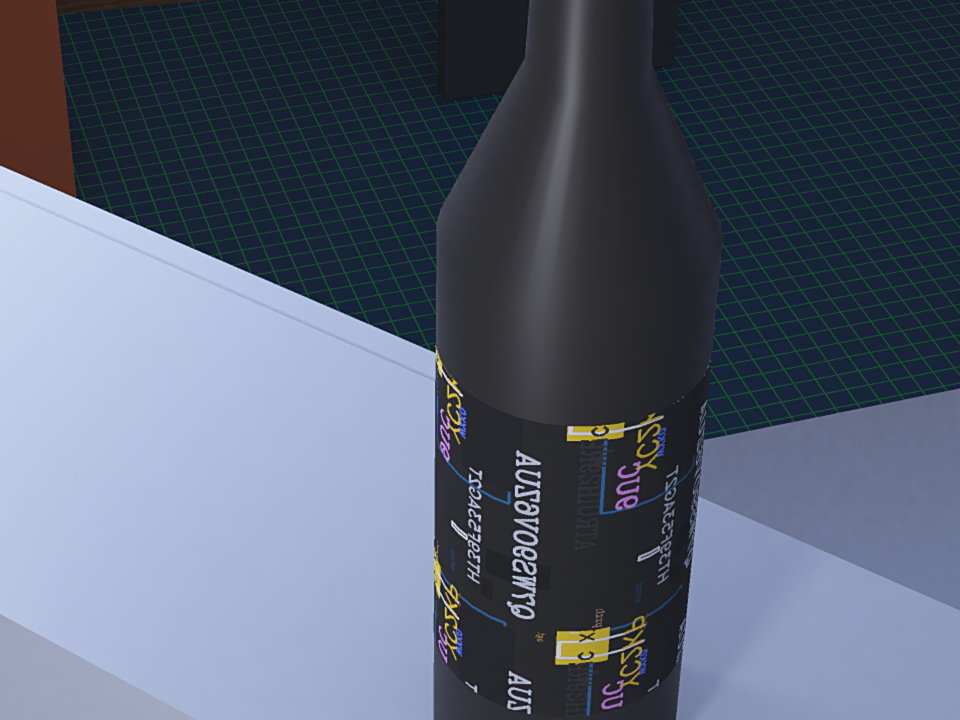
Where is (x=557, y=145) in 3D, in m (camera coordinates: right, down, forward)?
(0.019, -0.053, 0.590)

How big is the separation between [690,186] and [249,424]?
0.946ft

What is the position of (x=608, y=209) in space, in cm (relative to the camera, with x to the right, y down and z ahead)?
(3.2, -3.8, 59.3)

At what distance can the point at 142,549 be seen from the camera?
2.630 feet

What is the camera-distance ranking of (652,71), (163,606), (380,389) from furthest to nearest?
(380,389)
(163,606)
(652,71)

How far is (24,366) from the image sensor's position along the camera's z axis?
87.8 centimetres

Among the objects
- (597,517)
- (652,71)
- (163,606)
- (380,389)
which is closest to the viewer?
(652,71)

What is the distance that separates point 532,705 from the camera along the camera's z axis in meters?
0.689

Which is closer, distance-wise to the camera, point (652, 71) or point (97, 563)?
point (652, 71)

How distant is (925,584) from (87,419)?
82.2 cm

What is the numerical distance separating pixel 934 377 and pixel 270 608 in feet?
8.027

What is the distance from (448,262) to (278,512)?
0.223 m

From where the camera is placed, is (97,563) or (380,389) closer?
(97,563)

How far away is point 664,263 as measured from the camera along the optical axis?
1.977 ft

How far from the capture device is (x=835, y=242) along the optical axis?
132.72 inches

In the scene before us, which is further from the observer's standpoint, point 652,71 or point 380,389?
point 380,389

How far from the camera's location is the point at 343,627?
774mm

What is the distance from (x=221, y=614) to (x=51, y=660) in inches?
2.24

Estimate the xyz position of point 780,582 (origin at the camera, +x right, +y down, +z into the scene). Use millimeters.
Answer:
(100, 74, 794)

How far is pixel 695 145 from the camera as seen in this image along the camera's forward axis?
356.2 centimetres

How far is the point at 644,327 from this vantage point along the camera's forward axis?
1.988 ft

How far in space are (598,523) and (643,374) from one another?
1.99 inches

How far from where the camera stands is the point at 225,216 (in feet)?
11.143
